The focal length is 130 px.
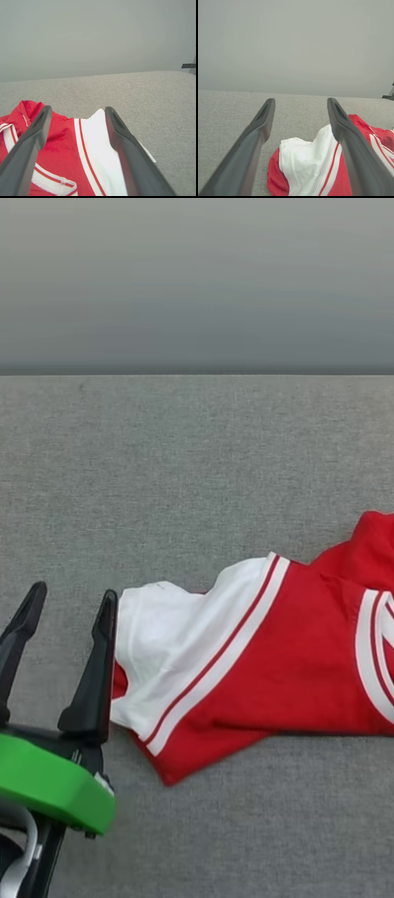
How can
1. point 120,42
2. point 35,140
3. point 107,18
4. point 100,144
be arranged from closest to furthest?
point 35,140 < point 100,144 < point 107,18 < point 120,42

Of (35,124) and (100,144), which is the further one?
(100,144)

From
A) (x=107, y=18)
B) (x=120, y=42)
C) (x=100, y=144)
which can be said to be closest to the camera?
(x=100, y=144)

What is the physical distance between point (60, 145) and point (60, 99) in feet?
0.456

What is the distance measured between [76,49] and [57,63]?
0.117 metres

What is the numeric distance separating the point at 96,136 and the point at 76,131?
0.036m

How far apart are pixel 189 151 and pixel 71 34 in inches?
20.42

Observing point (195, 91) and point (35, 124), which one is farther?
point (195, 91)

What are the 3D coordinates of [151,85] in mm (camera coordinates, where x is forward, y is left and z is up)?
(384, -139, 34)

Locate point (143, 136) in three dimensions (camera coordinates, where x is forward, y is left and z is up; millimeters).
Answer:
(252, -80, -68)

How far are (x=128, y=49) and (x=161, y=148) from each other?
1.433ft

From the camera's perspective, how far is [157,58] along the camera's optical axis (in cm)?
59.5

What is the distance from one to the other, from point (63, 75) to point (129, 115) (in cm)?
46.2

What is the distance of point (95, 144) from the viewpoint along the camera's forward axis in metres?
0.230

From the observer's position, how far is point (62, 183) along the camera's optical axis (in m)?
0.172

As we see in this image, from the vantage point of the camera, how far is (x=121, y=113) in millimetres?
295

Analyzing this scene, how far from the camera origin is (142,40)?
0.548m

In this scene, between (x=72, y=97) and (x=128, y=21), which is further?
(x=128, y=21)

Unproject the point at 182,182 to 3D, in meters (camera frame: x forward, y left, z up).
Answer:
(0.199, -0.114, -0.116)

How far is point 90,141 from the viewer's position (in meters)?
0.233

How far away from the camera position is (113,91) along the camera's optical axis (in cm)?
35.8

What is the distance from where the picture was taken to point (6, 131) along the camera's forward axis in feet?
0.687

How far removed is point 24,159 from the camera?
5.9cm
